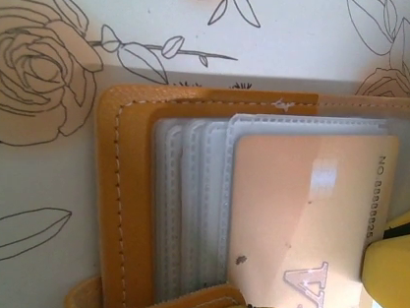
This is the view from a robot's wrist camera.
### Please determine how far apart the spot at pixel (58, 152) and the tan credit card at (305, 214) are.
0.06 m

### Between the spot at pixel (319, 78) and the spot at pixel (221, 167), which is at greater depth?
the spot at pixel (319, 78)

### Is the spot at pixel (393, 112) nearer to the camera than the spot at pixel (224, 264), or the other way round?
the spot at pixel (224, 264)

